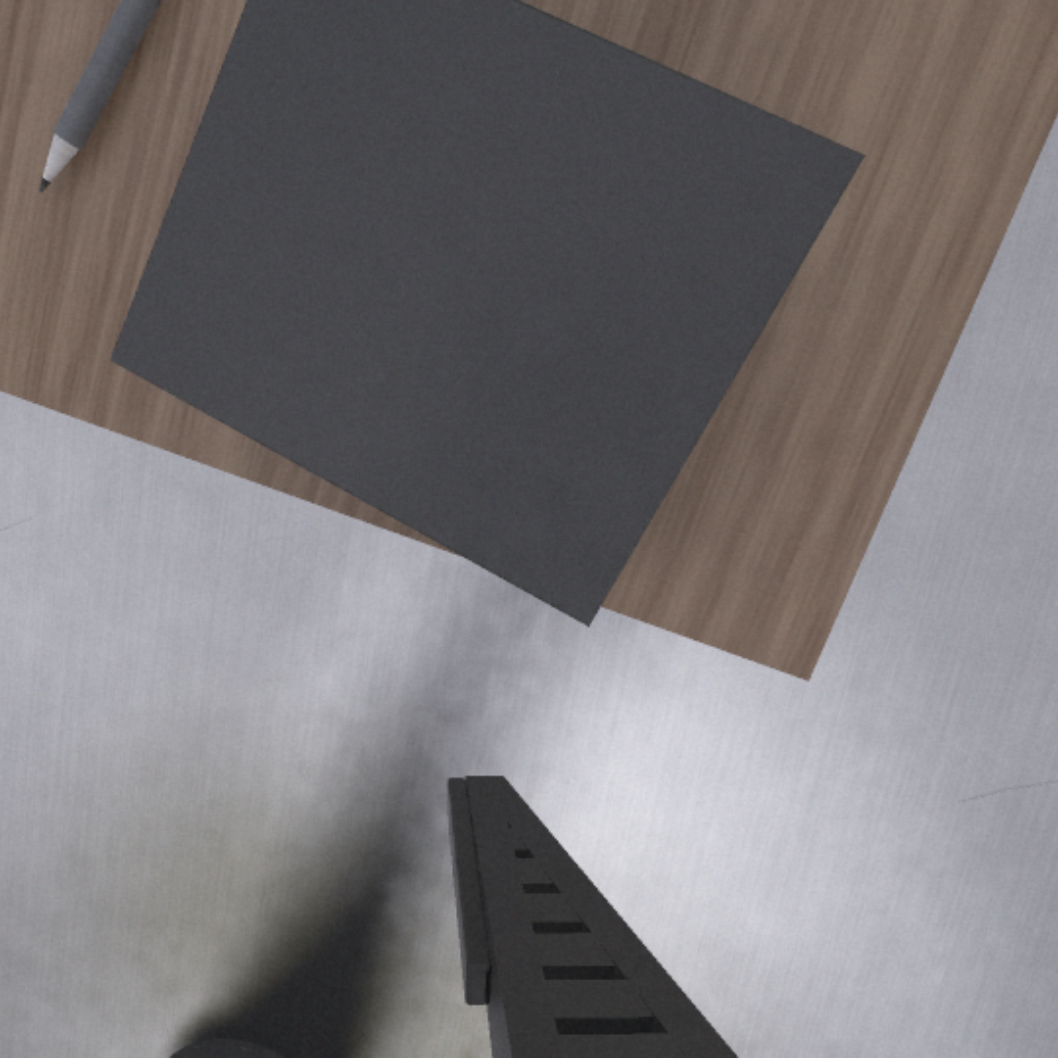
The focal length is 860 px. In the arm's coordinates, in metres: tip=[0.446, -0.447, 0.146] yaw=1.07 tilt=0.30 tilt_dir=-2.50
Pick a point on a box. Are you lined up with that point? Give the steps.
Box: pixel (475, 269)
Going straight down, the gripper lands at: (478, 521)
Error right in the picture ≈ 0.013 m
Error up in the picture ≈ 0.071 m
Picture right, in the arm's axes = (cos(yaw), sin(yaw)) = (cos(1.07), sin(1.07)) = (0.480, 0.877)
Picture up, in the arm's axes = (-sin(yaw), cos(yaw)) = (-0.877, 0.480)
Move = error right × picture right + error up × picture up = 0.013 × (0.480, 0.877) + 0.071 × (-0.877, 0.480) = (-0.056, 0.045) m
New position = tip + move = (0.446, -0.447) + (-0.056, 0.045) = (0.390, -0.402) m
Length of the move = √((-0.056)² + 0.045²) = 0.072 m
Lined up (within 0.02 m)? 0.072 ≥ 0.02, so no
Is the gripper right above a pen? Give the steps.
Pen: pixel (98, 83)
Going straight down, the gripper lands at: (478, 521)
Error right in the picture ≈ -0.129 m
Error up in the picture ≈ 0.142 m
Picture right, in the arm's axes = (cos(yaw), sin(yaw)) = (cos(1.07), sin(1.07)) = (0.480, 0.877)
Picture up, in the arm's axes = (-sin(yaw), cos(yaw)) = (-0.877, 0.480)
Move = error right × picture right + error up × picture up = -0.129 × (0.480, 0.877) + 0.142 × (-0.877, 0.480) = (-0.186, -0.045) m
New position = tip + move = (0.446, -0.447) + (-0.186, -0.045) = (0.260, -0.492) m
Length of the move = √((-0.186)² + (-0.045)²) = 0.191 m
Lined up (within 0.02 m)? 0.191 ≥ 0.02, so no
